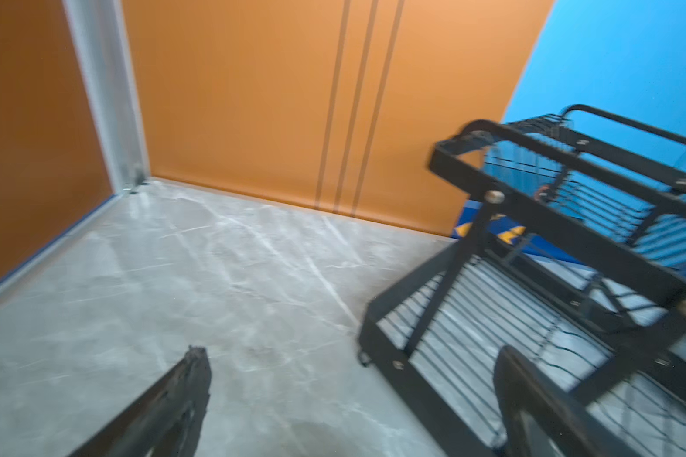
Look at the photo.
### What distance along the pointing axis separates the jaws from the dish rack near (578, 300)? (in cm) Leave out the unit.
23.5

### sideways offset the dish rack vs gripper
(in cm)
right: 31.3

